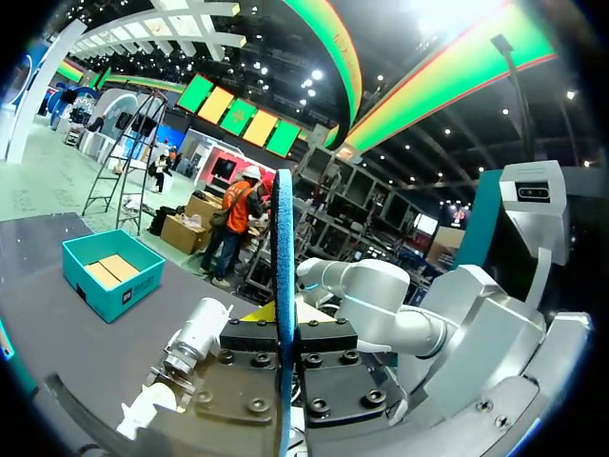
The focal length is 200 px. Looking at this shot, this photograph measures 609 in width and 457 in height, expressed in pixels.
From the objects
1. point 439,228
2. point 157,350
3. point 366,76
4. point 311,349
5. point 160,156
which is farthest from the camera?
point 439,228

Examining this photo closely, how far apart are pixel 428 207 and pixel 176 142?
9.98 m

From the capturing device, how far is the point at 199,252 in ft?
9.69

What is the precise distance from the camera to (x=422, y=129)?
4.63 metres

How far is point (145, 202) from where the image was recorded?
10.775ft

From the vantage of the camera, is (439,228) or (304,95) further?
(439,228)

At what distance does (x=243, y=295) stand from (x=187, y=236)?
1.16 m

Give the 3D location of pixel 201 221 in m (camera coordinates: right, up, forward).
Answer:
(-1.508, 0.100, 2.916)

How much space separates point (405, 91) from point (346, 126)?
91.47 inches

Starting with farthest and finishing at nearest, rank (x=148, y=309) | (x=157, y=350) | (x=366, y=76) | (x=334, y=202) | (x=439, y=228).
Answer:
(x=439, y=228), (x=366, y=76), (x=334, y=202), (x=148, y=309), (x=157, y=350)

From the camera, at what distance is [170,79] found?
5904mm

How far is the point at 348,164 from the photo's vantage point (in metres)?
2.31

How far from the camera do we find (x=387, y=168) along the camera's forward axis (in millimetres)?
6837

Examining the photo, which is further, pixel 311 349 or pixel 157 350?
pixel 157 350

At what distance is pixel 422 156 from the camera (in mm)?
5703

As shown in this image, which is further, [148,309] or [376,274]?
[148,309]

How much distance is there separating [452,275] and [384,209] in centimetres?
218.7

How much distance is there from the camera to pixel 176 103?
18.752ft

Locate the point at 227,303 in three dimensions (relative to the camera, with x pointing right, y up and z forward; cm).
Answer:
(-35.1, -38.1, 92.7)

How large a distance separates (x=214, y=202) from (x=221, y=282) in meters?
1.39

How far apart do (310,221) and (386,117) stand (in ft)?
12.70

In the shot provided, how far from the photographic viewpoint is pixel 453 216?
5.92 meters

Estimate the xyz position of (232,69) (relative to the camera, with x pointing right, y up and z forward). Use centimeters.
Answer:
(-224.0, 549.3, 510.7)
